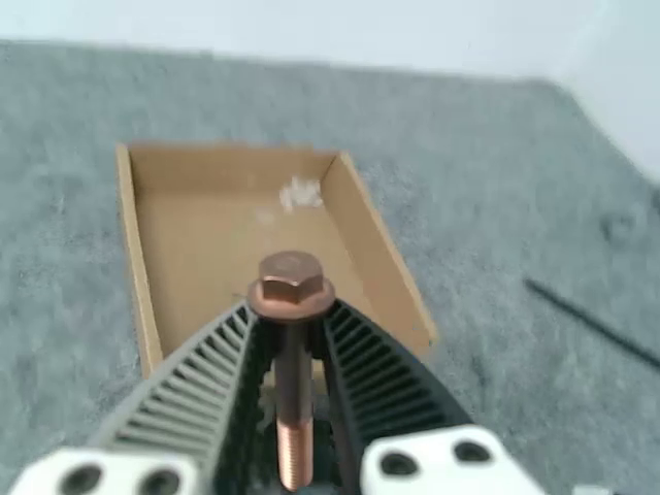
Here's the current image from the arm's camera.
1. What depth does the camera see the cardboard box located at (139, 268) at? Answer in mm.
223 mm
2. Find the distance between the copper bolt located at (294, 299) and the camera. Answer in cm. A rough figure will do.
11 cm
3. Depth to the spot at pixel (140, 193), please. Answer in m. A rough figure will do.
0.30 m
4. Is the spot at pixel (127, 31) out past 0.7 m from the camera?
no
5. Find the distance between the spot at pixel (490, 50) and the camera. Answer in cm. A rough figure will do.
58 cm
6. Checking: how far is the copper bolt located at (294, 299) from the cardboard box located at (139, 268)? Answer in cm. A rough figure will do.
14 cm
